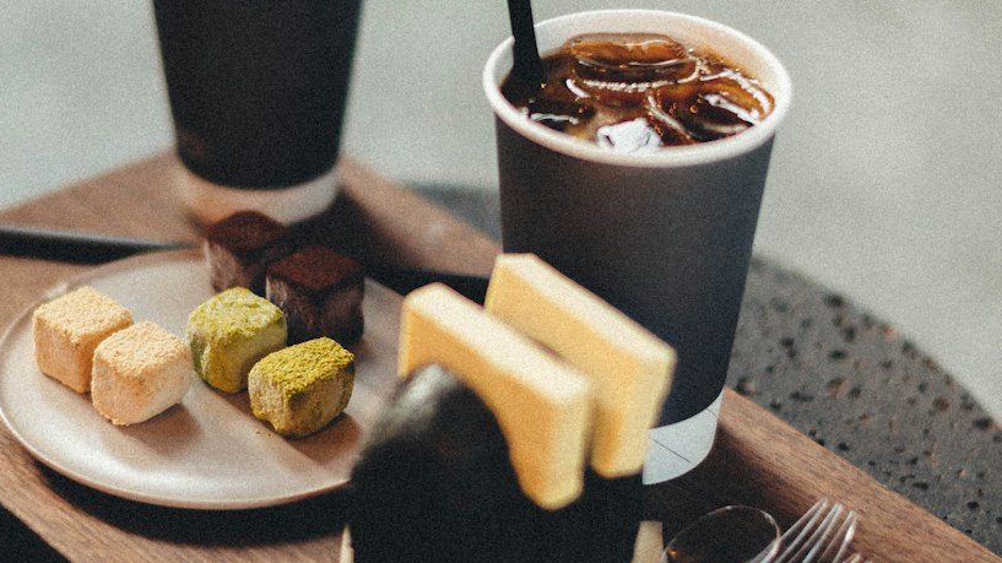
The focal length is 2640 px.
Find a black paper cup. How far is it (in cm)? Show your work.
Position in the image: (649, 220)
Edges: (590, 9), (704, 455)
Span in the image = √((704 − 590)² + (455 − 9)²) = 460 px
Actual span ≈ 13.5 cm
Depth = focal length × actual span / span in the image = 2640 × 13.5 / 460 = 77.5 cm
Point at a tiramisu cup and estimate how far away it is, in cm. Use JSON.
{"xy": [256, 19], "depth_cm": 89.5}
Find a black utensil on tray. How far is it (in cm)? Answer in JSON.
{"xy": [131, 247], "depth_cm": 91.6}
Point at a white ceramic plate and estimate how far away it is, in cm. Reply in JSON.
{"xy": [204, 422], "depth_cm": 81.6}
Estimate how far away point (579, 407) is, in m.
0.682
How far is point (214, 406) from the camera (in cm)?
82.3
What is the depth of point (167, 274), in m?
0.893
